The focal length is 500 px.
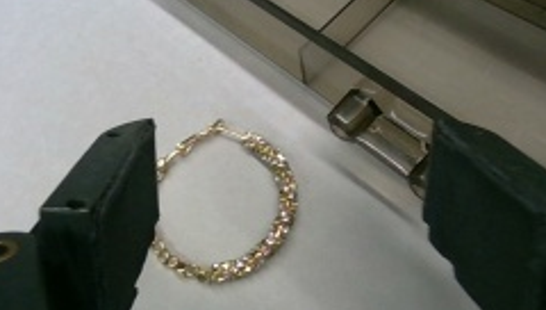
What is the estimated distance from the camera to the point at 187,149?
146mm

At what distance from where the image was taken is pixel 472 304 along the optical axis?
11.8 centimetres

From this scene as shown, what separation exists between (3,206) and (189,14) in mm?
87

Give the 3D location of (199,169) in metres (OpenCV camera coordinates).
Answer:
(-0.022, 0.004, 0.142)

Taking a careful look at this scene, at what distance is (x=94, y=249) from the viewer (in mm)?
63

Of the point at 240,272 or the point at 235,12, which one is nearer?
the point at 240,272

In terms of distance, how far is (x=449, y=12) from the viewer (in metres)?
0.156

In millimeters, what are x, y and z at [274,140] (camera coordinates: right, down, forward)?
(0, -4, 144)

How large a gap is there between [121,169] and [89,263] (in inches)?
0.62

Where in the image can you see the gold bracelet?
(228, 208)

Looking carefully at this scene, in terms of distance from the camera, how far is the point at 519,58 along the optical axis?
146 millimetres

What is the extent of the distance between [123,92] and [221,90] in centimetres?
3.3

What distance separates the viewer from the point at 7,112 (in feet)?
0.529

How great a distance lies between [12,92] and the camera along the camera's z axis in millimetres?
165

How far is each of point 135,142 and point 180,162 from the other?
0.062 meters

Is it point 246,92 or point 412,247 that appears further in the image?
point 246,92

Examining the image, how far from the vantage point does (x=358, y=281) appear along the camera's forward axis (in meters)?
0.123

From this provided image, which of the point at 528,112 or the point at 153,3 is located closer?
the point at 528,112
